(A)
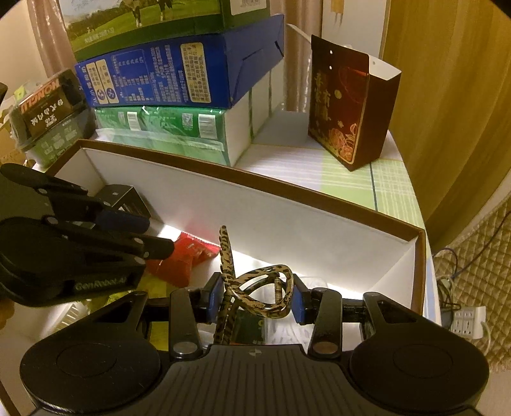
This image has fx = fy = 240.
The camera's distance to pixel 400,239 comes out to 13.3 cm.
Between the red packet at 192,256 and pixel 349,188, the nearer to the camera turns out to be the red packet at 192,256.
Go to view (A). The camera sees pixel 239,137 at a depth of 30.9 cm.
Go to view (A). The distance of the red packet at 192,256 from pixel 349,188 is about 21.4 cm.
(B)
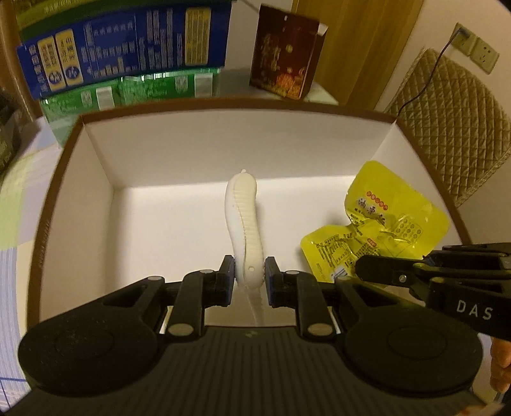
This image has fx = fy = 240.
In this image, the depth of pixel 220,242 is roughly 24.7 cm.
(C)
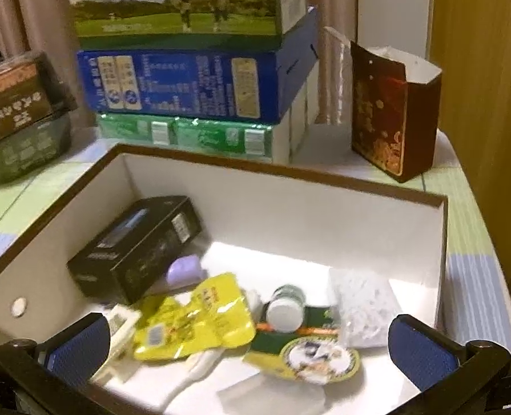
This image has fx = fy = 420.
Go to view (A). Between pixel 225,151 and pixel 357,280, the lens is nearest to pixel 357,280.
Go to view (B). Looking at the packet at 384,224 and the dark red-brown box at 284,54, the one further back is the dark red-brown box.
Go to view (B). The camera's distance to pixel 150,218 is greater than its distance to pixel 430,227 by 12.2 cm.
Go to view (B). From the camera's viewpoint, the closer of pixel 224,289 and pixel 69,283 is pixel 224,289.
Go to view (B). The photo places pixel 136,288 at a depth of 8.3 cm.
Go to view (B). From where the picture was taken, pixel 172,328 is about 6.0 cm away.
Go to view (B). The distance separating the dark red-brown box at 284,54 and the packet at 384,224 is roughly 31.9 cm.
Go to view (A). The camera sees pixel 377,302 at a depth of 7.8 cm.
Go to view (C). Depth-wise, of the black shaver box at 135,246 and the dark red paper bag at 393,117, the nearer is the black shaver box.
